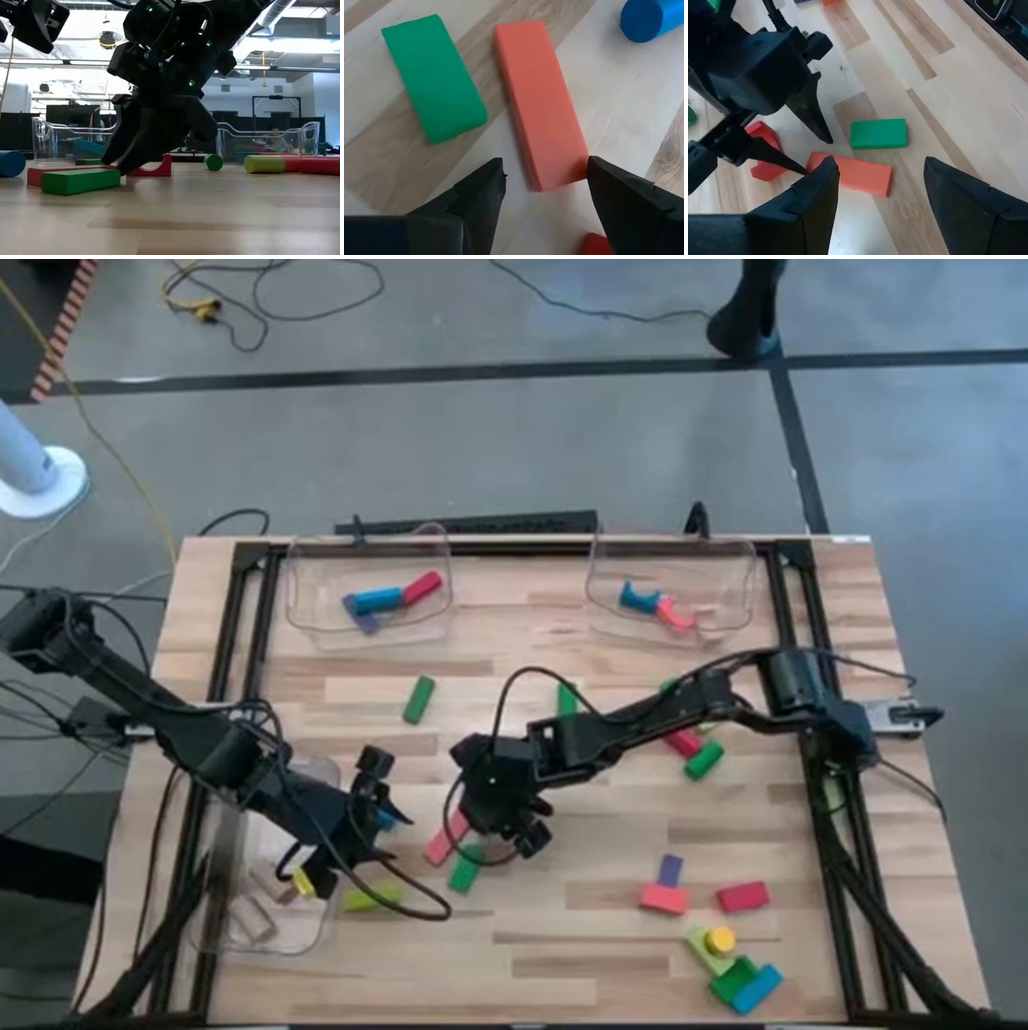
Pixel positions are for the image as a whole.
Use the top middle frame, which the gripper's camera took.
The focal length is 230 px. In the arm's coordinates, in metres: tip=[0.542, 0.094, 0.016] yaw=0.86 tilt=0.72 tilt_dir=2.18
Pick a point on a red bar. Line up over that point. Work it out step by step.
Red bar: at (539, 106)
Where the gripper would land: (548, 167)
Error right in the image ~ -0.005 m
Error up in the image ~ 0.029 m
Image right, in the arm's axes = (cos(yaw), sin(yaw)) = (cos(0.86), sin(0.86)) = (0.652, 0.758)
Image up, in the arm's axes = (-sin(yaw), cos(yaw)) = (-0.758, 0.652)
Move = error right * image right + error up * image up = -0.005 * (0.652, 0.758) + 0.029 * (-0.758, 0.652) = (-0.025, 0.015) m
New position = tip + move = (0.542, 0.094) + (-0.025, 0.015) = (0.517, 0.109) m
Distance to move = sqrt((-0.025)**2 + 0.015**2) = 0.029 m
Lined up already (within 0.02 m)? 0.029 >= 0.02, so no
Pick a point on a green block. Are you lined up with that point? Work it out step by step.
Green block: at (434, 78)
Where the gripper would land: (548, 167)
Error right in the image ~ -0.055 m
Error up in the image ~ 0.040 m
Image right, in the arm's axes = (cos(yaw), sin(yaw)) = (cos(0.86), sin(0.86)) = (0.652, 0.758)
Image up, in the arm's axes = (-sin(yaw), cos(yaw)) = (-0.758, 0.652)
Move = error right * image right + error up * image up = -0.055 * (0.652, 0.758) + 0.040 * (-0.758, 0.652) = (-0.066, -0.016) m
New position = tip + move = (0.542, 0.094) + (-0.066, -0.016) = (0.476, 0.078) m
Distance to move = sqrt((-0.066)**2 + (-0.016)**2) = 0.068 m
Lined up (within 0.02 m)? 0.068 >= 0.02, so no
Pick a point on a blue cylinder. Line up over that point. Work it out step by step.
Blue cylinder: at (667, 17)
Where the gripper would land: (548, 167)
Error right in the image ~ 0.070 m
Error up in the image ~ 0.087 m
Image right, in the arm's axes = (cos(yaw), sin(yaw)) = (cos(0.86), sin(0.86)) = (0.652, 0.758)
Image up, in the arm's axes = (-sin(yaw), cos(yaw)) = (-0.758, 0.652)
Move = error right * image right + error up * image up = 0.070 * (0.652, 0.758) + 0.087 * (-0.758, 0.652) = (-0.020, 0.110) m
New position = tip + move = (0.542, 0.094) + (-0.020, 0.110) = (0.522, 0.204) m
Distance to move = sqrt((-0.020)**2 + 0.110**2) = 0.112 m
Lined up already (within 0.02 m)? 0.112 >= 0.02, so no
